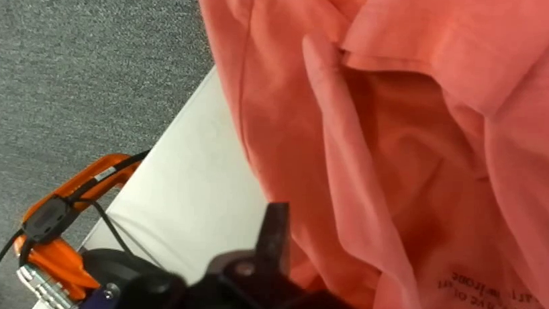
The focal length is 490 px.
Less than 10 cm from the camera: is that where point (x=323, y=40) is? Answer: No
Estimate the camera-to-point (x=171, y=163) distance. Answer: Approximately 35.2 cm
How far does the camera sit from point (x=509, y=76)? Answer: Approximately 16.4 cm
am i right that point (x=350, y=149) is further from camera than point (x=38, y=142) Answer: No
